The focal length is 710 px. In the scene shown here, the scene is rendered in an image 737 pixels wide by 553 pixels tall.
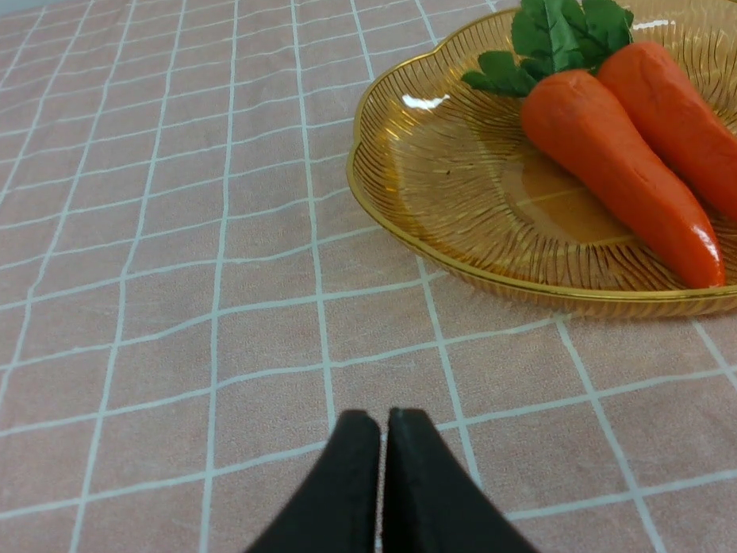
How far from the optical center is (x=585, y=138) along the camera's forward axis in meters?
0.323

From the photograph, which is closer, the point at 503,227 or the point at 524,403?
the point at 524,403

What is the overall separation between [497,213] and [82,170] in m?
0.266

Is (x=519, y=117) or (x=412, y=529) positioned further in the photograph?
(x=519, y=117)

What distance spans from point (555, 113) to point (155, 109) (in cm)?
28.4

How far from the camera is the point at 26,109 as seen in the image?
0.531 m

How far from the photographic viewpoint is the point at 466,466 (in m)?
0.249

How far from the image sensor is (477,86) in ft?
1.327

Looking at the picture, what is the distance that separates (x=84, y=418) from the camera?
296 millimetres

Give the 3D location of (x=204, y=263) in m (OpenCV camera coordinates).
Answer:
(-0.082, -0.007, 0.357)

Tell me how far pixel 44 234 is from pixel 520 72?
10.85 inches

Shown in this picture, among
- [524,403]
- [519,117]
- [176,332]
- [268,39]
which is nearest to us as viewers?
[524,403]

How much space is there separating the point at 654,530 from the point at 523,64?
0.824ft

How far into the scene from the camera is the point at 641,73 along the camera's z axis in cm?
33.9

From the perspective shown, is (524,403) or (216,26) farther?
(216,26)

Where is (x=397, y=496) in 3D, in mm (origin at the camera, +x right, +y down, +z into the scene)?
(4, 29, 94)

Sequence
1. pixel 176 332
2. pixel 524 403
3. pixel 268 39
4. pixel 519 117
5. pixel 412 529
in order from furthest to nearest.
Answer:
pixel 268 39
pixel 519 117
pixel 176 332
pixel 524 403
pixel 412 529

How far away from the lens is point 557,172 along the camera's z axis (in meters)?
0.360

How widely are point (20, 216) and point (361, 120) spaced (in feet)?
0.700

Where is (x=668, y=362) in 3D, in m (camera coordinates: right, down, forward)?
(0.110, 0.032, 0.265)

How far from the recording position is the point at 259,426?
0.909 ft

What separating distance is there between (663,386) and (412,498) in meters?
0.199

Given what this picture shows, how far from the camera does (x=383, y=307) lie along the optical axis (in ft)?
1.023
